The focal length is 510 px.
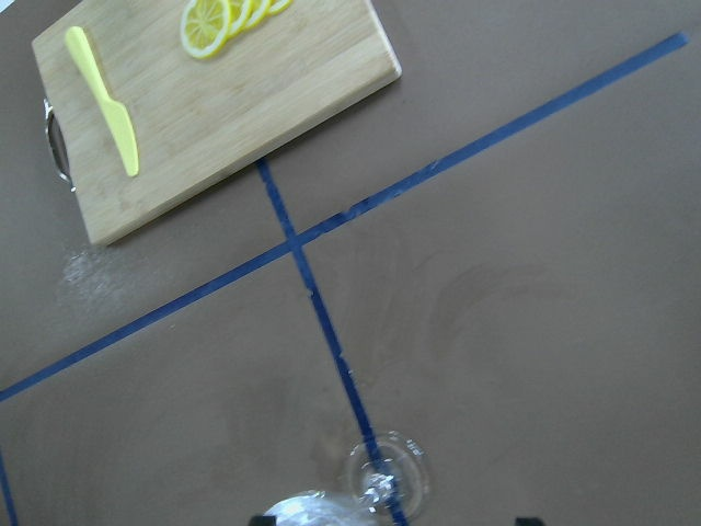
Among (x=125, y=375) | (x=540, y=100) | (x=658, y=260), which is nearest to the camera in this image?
(x=658, y=260)

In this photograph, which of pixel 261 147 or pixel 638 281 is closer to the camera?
pixel 638 281

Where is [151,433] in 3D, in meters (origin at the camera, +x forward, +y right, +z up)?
(0.472, -0.187, -0.160)

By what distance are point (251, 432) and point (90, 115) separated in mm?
342

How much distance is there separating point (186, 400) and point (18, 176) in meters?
0.315

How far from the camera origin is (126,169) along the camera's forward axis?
0.477 meters

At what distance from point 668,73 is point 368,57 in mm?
217

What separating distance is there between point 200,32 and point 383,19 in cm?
16.5

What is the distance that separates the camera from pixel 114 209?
0.481 metres

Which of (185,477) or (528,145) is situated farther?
(185,477)

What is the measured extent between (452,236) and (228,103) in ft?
0.751

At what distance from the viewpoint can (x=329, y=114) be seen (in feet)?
1.392

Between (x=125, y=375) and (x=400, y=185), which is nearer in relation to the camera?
(x=400, y=185)

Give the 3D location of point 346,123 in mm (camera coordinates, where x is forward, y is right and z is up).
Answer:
(427, -4, 117)

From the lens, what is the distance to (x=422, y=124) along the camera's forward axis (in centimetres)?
40.6

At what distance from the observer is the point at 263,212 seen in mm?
448

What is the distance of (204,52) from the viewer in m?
0.453

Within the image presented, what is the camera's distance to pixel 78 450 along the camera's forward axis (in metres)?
0.498

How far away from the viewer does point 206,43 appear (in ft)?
1.479

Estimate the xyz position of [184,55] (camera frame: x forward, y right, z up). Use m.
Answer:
(0.465, -0.154, 0.189)

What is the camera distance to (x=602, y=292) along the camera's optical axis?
1.170ft

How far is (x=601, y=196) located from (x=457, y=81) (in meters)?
0.140

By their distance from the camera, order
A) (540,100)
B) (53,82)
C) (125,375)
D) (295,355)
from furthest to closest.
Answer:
(53,82) > (125,375) > (295,355) > (540,100)
